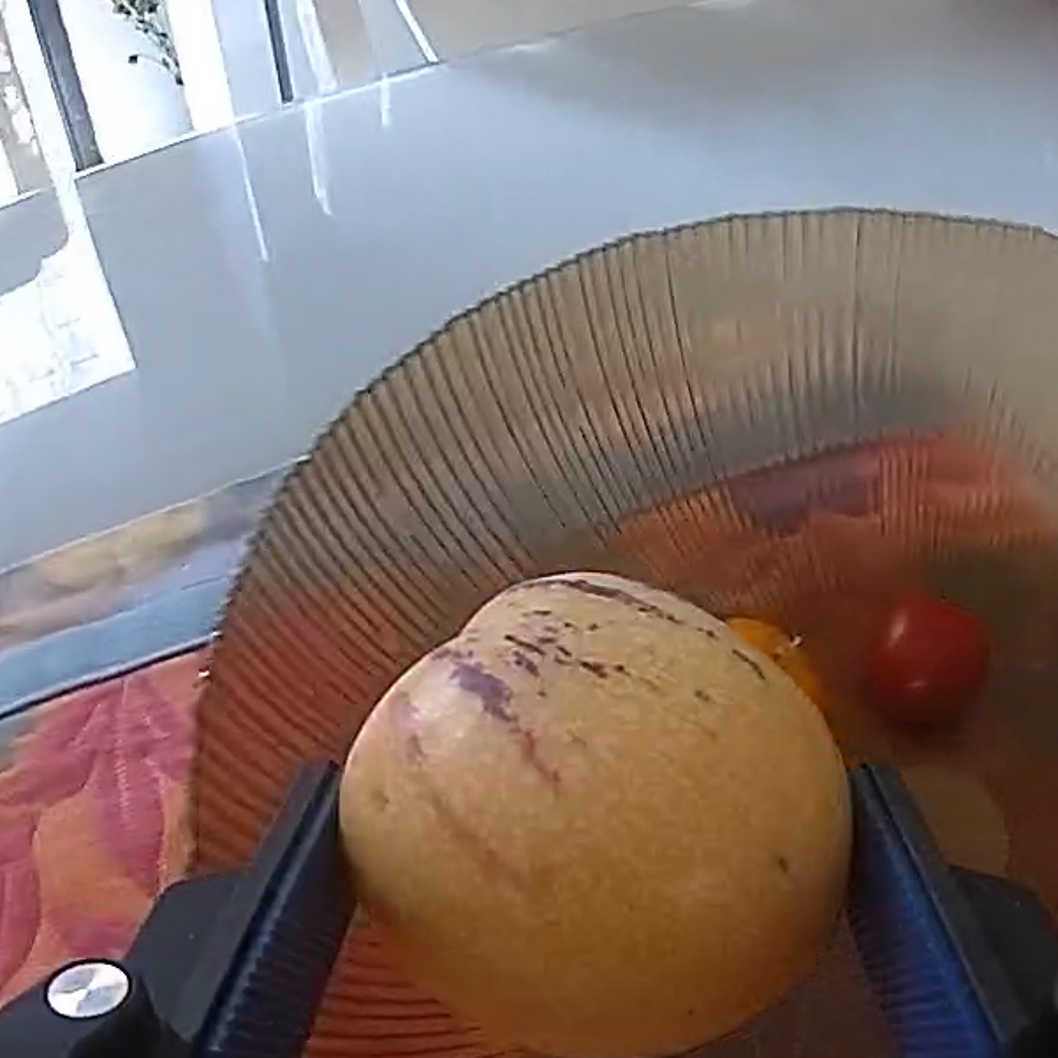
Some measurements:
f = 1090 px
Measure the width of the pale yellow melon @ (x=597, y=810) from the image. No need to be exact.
2 in

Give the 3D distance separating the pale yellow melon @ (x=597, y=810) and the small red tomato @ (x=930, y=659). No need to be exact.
6 in

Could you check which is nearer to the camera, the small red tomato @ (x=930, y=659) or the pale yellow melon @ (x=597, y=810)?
The pale yellow melon

